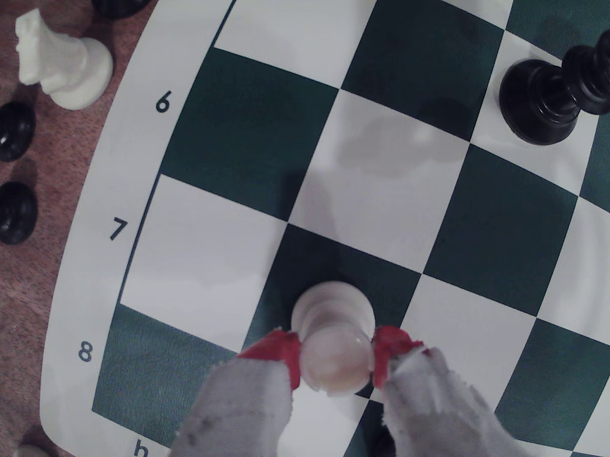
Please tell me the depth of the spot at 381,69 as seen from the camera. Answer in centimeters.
Somewhere near 12.5 cm.

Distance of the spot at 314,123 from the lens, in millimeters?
The camera is 126 mm from the spot at 314,123.

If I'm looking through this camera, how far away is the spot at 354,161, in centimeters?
12.6 cm.

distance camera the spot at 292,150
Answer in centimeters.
Around 12.6 cm.

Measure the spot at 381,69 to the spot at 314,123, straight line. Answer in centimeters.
approx 2.2 cm

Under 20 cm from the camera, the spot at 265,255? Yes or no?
Yes.

